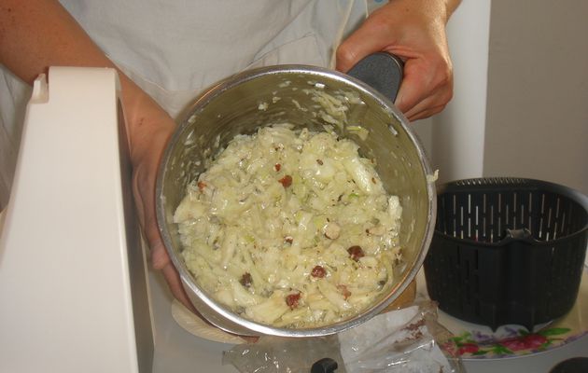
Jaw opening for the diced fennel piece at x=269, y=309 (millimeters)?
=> 14
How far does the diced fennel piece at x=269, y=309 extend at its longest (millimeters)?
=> 25
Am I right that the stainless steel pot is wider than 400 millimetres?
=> No
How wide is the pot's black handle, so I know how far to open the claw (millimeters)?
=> 32
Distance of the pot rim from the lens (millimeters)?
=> 592
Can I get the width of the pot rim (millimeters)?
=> 166
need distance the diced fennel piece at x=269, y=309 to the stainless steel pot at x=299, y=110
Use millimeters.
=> 137
